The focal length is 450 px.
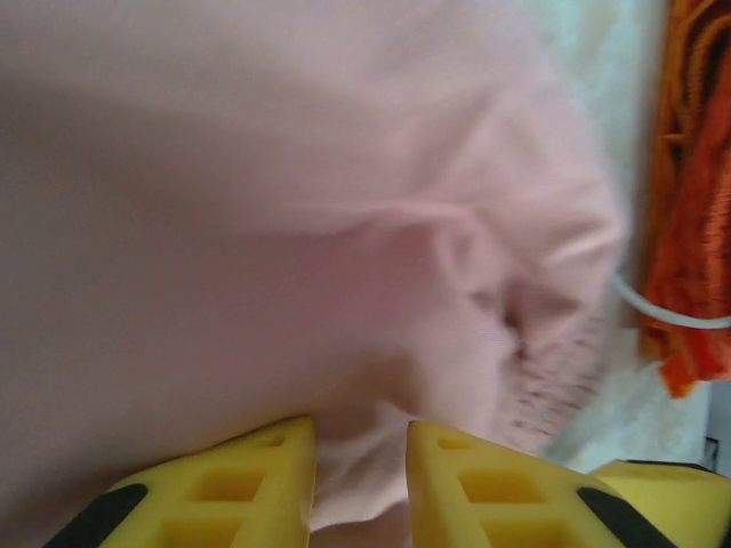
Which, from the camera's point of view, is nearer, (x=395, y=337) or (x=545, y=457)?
(x=395, y=337)

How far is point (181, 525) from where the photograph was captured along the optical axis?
0.194 ft

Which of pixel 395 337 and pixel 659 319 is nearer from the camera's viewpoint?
pixel 395 337

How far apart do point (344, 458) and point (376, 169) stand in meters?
0.064

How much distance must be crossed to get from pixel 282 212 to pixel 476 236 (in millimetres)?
60

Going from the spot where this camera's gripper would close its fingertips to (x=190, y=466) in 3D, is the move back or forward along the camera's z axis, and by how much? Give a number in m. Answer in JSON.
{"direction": "back", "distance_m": 0.024}

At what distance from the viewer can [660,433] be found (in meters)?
0.362

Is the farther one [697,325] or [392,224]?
[697,325]

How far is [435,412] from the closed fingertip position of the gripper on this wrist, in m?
0.024

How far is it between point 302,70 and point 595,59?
0.185m

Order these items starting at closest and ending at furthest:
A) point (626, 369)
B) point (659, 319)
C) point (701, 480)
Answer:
point (701, 480) → point (659, 319) → point (626, 369)

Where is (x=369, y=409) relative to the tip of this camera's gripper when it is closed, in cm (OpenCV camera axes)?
(0.2, -0.5, 0.7)

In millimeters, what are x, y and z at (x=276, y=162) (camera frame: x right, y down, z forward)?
(-15, -22, 85)

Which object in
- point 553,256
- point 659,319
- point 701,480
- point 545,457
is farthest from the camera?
point 659,319

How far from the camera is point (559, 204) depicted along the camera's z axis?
131 millimetres

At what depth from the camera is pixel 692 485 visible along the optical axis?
0.565 feet

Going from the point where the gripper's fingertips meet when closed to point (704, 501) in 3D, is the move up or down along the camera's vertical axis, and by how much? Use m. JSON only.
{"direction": "down", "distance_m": 0.052}

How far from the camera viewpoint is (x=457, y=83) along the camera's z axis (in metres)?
0.111

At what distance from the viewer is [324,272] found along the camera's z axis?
0.306 ft

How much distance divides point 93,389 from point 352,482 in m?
0.058

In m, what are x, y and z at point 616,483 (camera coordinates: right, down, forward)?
(0.100, 0.080, 0.173)

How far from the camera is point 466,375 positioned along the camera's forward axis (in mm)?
113

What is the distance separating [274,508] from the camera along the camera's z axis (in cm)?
5.9

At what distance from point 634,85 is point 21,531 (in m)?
0.304

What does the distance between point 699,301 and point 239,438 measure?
0.275 meters

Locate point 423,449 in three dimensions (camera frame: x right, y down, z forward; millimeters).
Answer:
(11, 30, 78)

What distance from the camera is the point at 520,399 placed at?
0.431 feet
